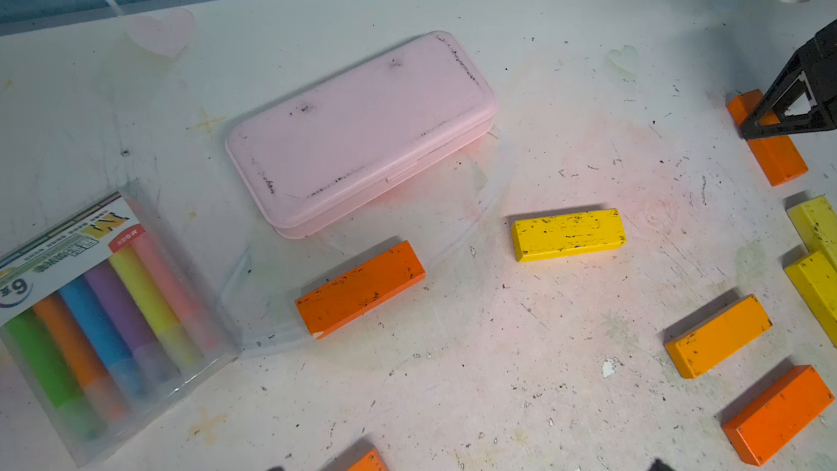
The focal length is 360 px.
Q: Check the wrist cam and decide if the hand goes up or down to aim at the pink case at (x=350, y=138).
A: Up.
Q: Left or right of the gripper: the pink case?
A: Left.
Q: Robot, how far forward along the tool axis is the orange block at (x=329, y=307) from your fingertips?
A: About 0.149 meters.
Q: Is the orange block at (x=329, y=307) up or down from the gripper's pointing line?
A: Down.
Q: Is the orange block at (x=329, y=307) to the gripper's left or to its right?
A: Left.
